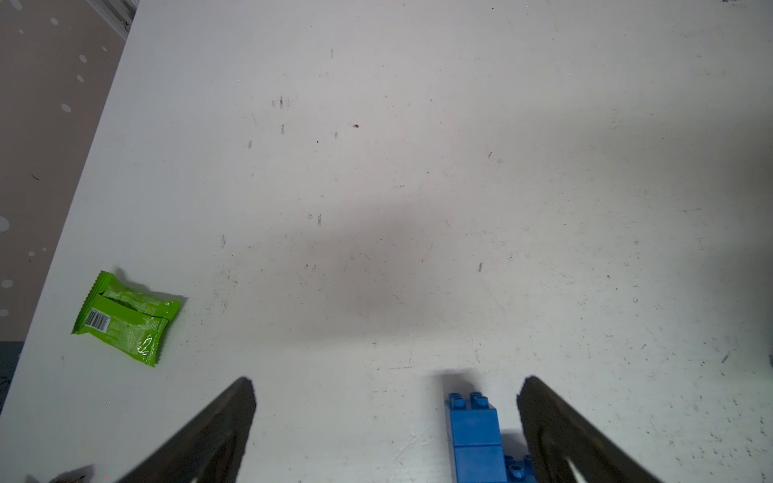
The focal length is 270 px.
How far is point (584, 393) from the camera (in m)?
0.207
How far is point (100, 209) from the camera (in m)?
0.296
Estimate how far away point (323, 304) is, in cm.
24.4
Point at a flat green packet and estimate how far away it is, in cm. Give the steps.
Location: (127, 318)
Opposite edges: (84, 300), (164, 333)
Apparent size = √((164 - 84)² + (333 - 300)²) = 87 px
Actual size ≈ 8.1 cm
Distance = focal length · actual size / apparent size = 270 · 8.1 / 87 = 25.1 cm
